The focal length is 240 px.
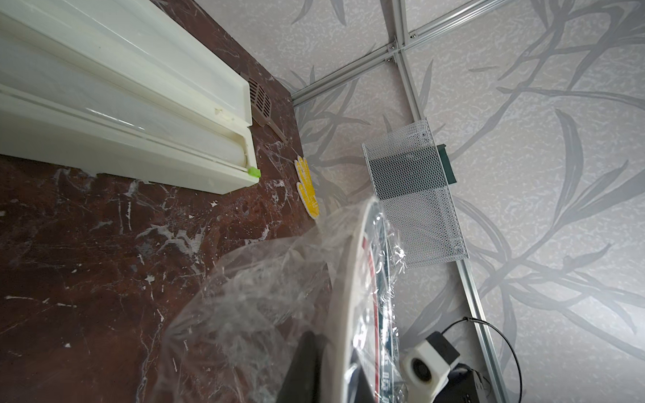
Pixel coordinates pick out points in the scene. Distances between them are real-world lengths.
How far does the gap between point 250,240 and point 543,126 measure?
0.77 meters

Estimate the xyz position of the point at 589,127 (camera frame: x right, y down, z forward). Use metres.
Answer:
(0.652, -0.169, 0.589)

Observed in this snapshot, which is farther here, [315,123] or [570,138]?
[315,123]

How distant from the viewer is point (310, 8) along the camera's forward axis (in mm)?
599

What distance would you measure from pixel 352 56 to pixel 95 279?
804mm

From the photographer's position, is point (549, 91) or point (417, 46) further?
point (417, 46)

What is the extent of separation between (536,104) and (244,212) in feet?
2.53

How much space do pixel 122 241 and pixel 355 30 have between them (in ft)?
2.36

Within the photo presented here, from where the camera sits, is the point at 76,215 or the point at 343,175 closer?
the point at 76,215

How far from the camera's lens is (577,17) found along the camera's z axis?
0.61m

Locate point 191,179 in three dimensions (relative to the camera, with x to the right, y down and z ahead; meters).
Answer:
(-0.174, -0.027, 0.326)

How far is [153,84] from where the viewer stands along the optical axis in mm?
266

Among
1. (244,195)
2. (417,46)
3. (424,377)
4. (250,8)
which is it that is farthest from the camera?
(417,46)

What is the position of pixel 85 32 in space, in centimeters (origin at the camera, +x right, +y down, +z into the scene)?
(-20.4, -13.7, 21.4)

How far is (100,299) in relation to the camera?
0.779ft

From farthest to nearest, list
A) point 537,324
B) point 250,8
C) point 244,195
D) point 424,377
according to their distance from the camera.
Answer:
point 537,324 → point 250,8 → point 244,195 → point 424,377

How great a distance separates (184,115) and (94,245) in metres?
0.16

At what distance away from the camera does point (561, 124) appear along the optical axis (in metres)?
0.61

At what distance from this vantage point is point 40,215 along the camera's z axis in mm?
216

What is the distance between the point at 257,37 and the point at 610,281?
1015mm

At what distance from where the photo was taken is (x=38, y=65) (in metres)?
0.19

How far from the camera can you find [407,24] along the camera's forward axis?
0.70 metres

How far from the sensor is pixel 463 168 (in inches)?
27.10
